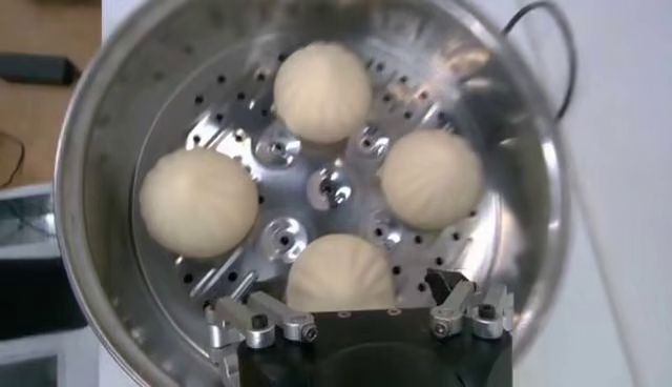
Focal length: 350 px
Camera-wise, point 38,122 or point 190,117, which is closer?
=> point 190,117
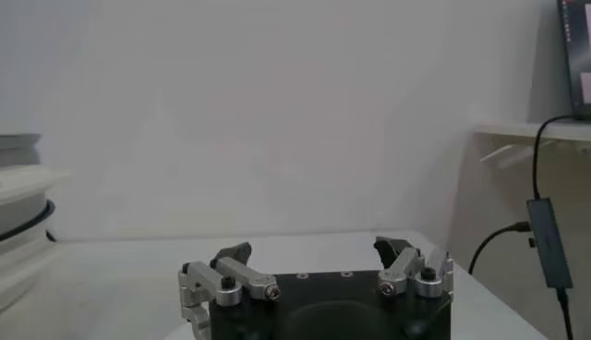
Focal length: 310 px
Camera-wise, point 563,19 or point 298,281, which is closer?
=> point 298,281
